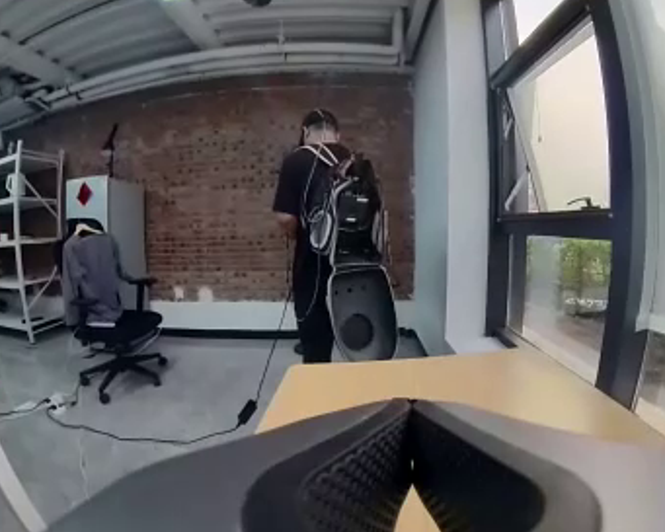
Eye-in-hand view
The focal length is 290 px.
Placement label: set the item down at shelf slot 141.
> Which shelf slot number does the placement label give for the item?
The label says the item goes at shelf slot 141.
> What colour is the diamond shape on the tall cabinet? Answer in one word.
Red
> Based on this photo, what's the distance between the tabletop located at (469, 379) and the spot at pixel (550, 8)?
1.69m
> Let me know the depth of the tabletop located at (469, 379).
0.55m
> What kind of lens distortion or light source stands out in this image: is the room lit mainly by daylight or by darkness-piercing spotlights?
Mainly daylight
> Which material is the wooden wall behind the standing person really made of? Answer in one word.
Brick
